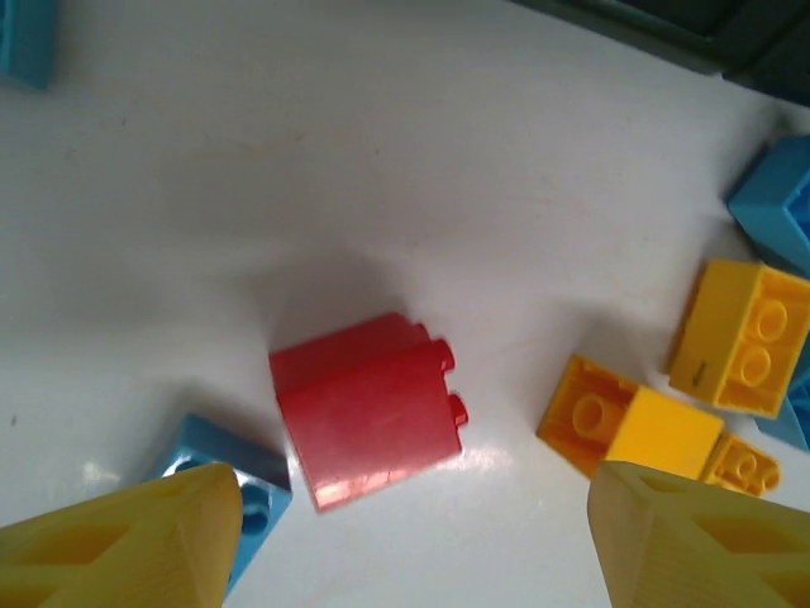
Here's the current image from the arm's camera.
> Viewed in portrait after an anticlockwise quarter-turn, does the blue brick at [200, 442] lie toward the top or bottom?
bottom
> In this photo, which edge of the yellow brick at [747, 323] faces toward the smooth red lego at [372, 417]: left or right?
left
> If someone named the wrong side of the blue brick at [200, 442] for the yellow brick at [747, 323] from the camera's view, which side would a correction say: right or left?
right
> If objects in the photo were listed from top to bottom, which of the blue brick at [200, 442] or the yellow brick at [747, 323] would come earlier?
the yellow brick
